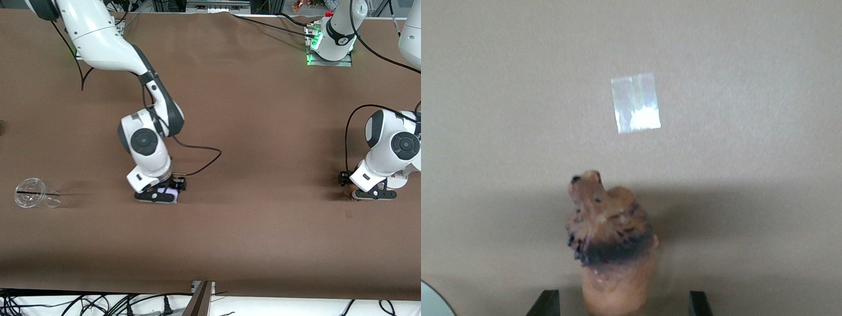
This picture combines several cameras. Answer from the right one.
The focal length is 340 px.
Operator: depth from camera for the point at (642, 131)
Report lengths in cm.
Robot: 18.2 centimeters.
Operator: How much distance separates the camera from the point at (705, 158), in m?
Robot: 0.179 meters.
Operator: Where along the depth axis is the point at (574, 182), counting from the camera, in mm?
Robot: 123 millimeters.
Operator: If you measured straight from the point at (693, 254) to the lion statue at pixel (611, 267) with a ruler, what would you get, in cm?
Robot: 7.1 centimeters.
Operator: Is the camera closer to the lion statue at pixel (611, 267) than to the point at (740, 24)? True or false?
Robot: True.
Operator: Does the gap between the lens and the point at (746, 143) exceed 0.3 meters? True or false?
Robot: False.
